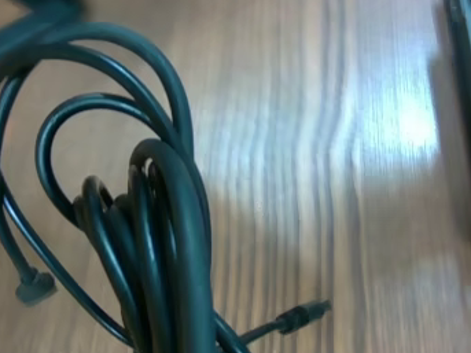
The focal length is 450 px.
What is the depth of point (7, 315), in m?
0.289
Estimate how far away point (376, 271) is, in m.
0.293
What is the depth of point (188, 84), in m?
0.352
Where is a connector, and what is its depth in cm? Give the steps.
Location: (308, 312)
Edge pixels: (281, 326), (329, 302)
Apparent span = √((329 − 281)² + (326 − 302)²) = 54 px
Physical span ≈ 3.5 cm
Depth = focal length × physical span / apparent span = 450 × 3.5 / 54 = 29.2 cm
